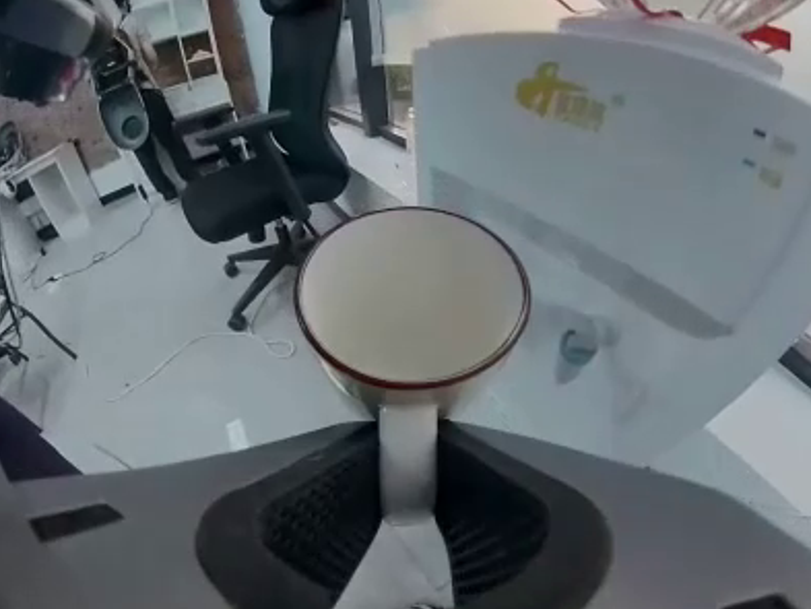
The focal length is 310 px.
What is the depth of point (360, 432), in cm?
9.3
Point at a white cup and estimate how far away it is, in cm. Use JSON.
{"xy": [411, 304], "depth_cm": 10.6}
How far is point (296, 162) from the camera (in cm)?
103.6
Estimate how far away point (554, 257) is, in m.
0.200
